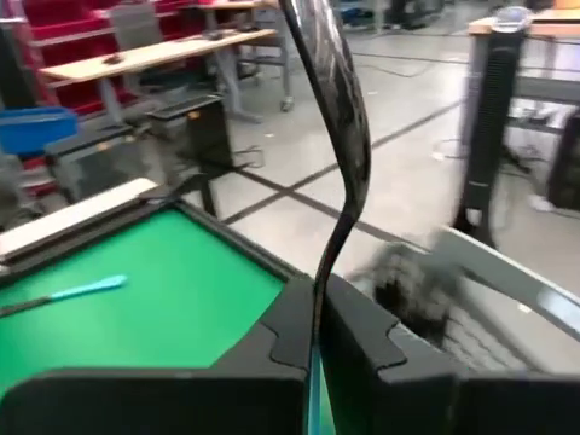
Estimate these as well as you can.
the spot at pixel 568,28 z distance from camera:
1.81 meters
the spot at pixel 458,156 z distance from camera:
2.55 meters
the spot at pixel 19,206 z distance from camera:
2.23 meters
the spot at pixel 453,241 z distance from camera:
0.26 meters
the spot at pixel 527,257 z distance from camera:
1.77 meters
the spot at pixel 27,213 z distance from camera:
2.16 meters
